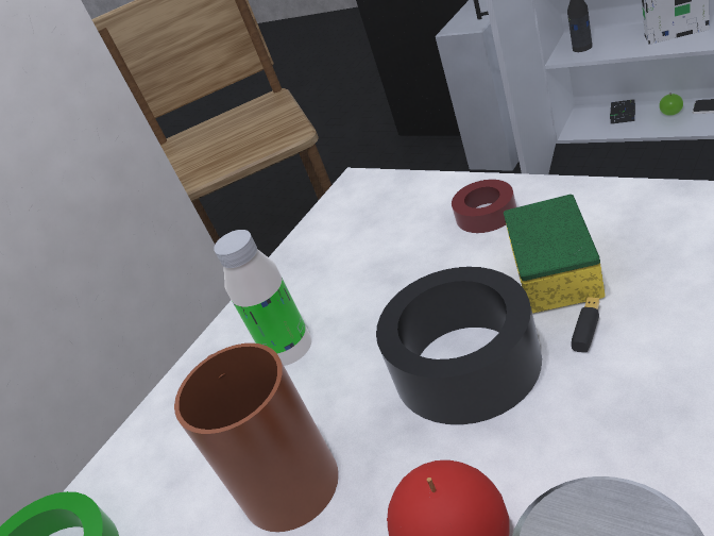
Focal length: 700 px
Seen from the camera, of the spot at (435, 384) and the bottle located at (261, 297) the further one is the bottle located at (261, 297).
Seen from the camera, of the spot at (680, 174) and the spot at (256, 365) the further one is the spot at (680, 174).
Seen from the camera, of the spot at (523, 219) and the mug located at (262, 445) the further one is the spot at (523, 219).
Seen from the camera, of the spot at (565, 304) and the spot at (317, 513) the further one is the spot at (565, 304).
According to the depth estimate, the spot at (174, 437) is 552mm from the camera.
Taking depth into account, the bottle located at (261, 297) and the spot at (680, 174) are 1739mm apart.
